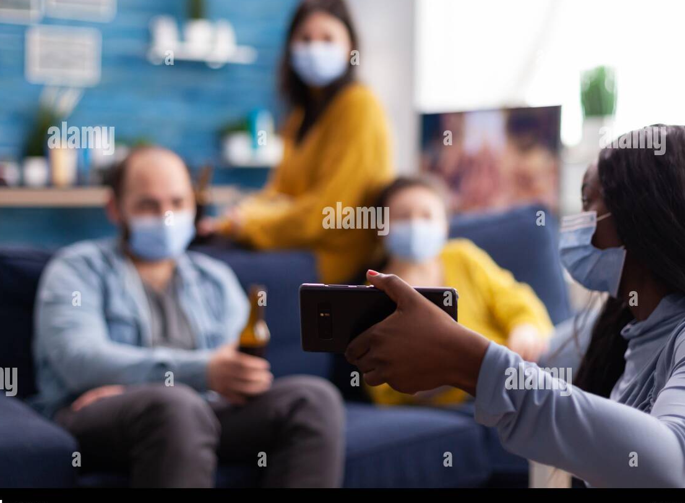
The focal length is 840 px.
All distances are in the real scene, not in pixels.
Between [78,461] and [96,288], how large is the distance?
1.48 ft

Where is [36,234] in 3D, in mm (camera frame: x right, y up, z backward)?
(-1513, 84, -4157)

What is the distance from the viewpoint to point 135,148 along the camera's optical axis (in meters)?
1.91

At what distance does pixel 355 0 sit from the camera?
174 inches

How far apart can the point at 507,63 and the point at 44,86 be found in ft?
7.35

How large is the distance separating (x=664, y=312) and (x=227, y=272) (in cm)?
122

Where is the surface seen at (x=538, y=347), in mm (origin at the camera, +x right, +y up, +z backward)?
(424, -209, -1809)

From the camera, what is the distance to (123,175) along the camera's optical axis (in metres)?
1.84

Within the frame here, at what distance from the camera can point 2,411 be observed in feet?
4.68

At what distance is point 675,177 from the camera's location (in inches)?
35.7

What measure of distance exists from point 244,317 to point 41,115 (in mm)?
2576

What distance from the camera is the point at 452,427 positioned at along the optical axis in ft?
6.24

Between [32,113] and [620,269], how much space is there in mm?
3711

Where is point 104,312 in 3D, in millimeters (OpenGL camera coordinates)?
(-492, -127, -1739)

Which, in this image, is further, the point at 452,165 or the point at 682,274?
the point at 452,165

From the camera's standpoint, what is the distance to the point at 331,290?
2.76ft

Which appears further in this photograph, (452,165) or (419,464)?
(452,165)

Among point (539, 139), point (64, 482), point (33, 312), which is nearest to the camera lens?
point (64, 482)

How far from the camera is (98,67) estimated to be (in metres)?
4.23

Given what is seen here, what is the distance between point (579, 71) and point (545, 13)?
511 millimetres

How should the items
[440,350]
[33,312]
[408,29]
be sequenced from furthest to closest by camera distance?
[408,29], [33,312], [440,350]

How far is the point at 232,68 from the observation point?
4514 millimetres
